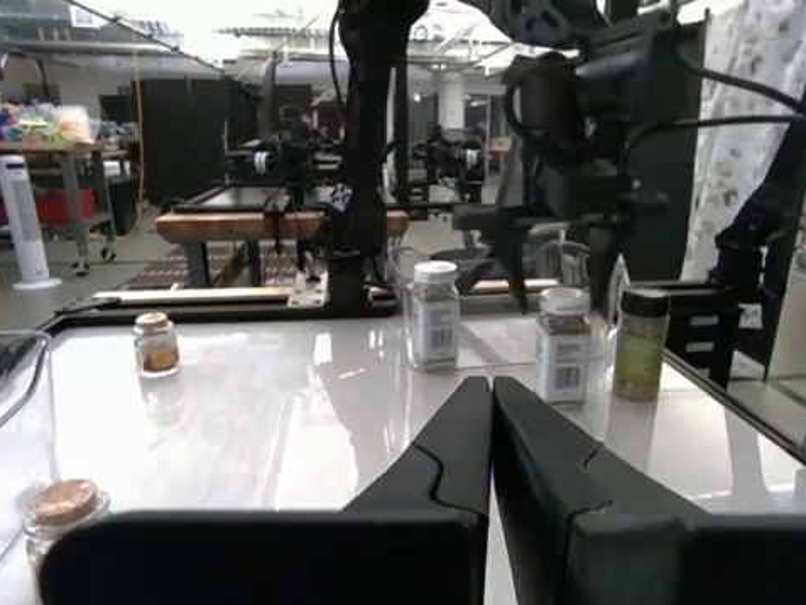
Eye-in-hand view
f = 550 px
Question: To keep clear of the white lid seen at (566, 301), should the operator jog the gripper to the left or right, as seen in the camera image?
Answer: Left

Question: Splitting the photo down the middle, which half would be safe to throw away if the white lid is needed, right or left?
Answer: Left

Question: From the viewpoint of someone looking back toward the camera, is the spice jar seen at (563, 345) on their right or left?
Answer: Left

